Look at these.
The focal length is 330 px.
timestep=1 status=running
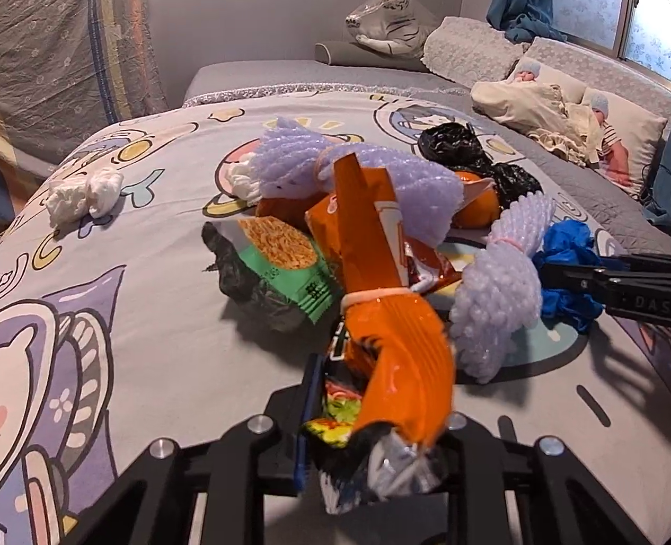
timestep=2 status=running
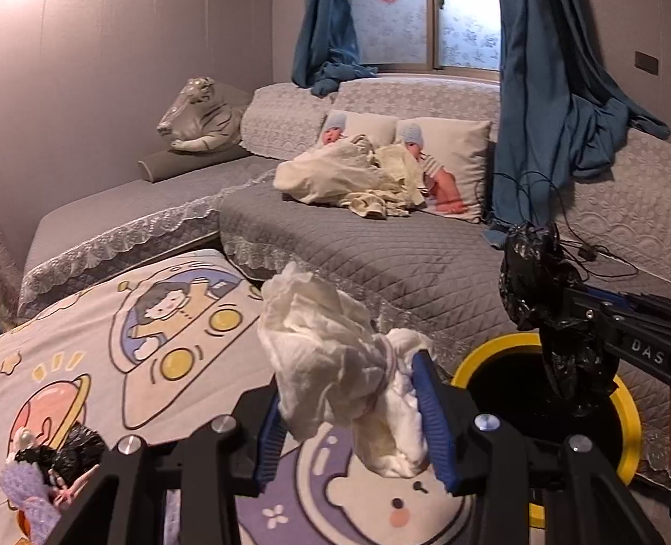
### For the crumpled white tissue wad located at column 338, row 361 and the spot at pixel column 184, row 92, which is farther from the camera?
spot at pixel column 184, row 92

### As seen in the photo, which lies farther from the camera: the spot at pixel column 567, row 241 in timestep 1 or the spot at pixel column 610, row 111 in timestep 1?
spot at pixel column 610, row 111 in timestep 1

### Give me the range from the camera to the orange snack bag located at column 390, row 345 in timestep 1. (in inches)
3.5

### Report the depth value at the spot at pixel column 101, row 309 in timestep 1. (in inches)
6.5

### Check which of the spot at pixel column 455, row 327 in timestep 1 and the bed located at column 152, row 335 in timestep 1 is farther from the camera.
bed located at column 152, row 335 in timestep 1

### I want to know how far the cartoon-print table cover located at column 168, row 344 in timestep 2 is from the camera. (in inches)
14.3

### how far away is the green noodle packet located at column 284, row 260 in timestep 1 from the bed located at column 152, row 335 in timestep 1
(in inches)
3.5

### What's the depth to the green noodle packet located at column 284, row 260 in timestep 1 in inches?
5.8

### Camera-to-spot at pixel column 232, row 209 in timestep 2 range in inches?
48.8

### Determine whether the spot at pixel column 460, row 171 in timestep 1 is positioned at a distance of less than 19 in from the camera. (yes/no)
yes

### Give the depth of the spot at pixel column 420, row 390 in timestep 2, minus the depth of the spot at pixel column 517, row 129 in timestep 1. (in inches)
-34.3

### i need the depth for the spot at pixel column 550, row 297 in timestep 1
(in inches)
6.7

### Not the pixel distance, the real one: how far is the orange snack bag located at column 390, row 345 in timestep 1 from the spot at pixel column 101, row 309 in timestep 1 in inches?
7.1

